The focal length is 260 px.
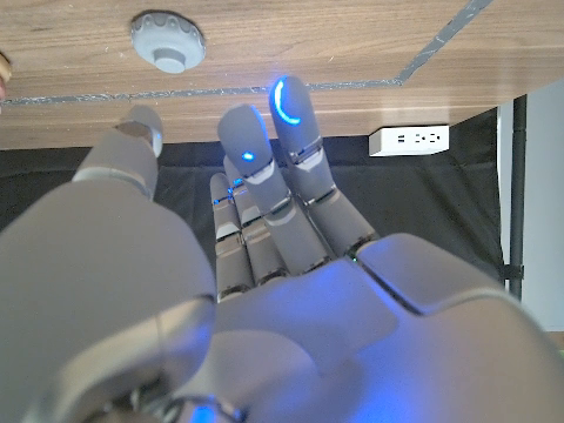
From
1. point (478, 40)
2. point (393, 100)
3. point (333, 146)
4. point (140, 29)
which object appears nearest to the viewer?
point (140, 29)

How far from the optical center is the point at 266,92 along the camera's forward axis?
1.180 feet

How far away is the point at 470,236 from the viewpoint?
589mm

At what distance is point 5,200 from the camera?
0.578 meters

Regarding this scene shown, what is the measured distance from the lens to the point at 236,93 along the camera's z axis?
35.7 cm

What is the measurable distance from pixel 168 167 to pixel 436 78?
0.529 metres

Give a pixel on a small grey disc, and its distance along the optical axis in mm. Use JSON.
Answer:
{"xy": [169, 34], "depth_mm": 206}

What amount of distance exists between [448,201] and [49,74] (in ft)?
2.345

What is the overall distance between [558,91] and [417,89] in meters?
1.598

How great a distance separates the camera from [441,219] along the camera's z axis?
609 millimetres

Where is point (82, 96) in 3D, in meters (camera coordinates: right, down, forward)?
(-0.265, -0.140, 0.337)

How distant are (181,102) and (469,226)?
0.613 m

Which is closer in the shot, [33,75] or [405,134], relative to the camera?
[33,75]

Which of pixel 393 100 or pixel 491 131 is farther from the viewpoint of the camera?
pixel 491 131

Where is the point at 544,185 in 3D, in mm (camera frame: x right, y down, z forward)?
(1306, -120, 1398)

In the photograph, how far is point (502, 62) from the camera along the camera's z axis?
31.7cm

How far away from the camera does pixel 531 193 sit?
1398 mm

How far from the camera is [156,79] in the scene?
0.304 meters
